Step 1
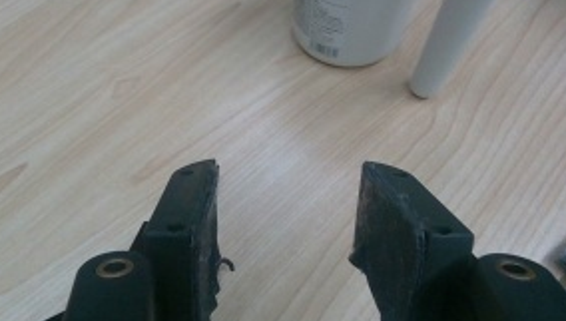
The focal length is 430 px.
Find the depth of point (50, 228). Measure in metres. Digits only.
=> 0.210
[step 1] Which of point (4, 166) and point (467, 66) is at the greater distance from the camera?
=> point (467, 66)
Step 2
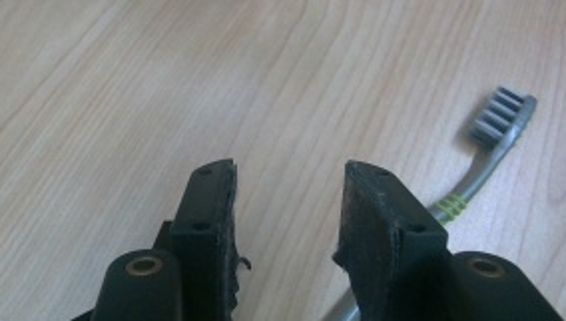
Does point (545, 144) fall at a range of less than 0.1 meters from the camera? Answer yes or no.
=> no
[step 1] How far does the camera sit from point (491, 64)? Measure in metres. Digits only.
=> 0.284
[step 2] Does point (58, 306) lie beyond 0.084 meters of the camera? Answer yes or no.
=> yes
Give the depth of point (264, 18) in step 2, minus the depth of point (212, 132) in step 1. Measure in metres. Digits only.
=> -0.042
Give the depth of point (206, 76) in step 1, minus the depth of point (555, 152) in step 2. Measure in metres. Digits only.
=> 0.081
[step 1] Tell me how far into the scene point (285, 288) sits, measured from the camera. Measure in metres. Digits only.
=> 0.201
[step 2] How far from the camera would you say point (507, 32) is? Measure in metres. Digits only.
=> 0.206
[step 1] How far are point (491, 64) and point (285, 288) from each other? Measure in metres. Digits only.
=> 0.194
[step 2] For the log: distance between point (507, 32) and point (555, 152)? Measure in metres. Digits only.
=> 0.059
